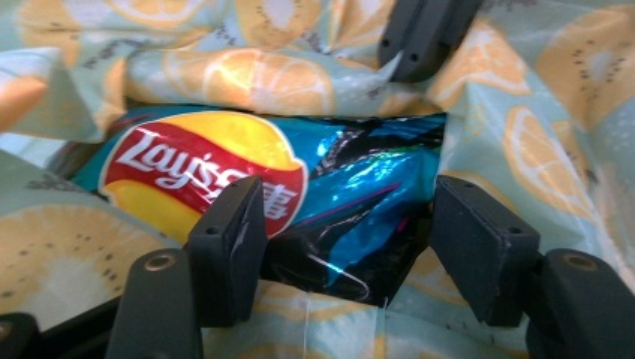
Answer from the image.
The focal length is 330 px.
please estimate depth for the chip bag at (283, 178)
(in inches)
4.4
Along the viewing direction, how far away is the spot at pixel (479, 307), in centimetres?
7.1
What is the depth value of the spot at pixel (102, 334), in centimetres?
5.9
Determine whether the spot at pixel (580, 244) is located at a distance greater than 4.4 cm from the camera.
yep
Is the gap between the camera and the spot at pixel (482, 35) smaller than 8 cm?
nope
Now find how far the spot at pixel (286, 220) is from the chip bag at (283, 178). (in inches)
0.7
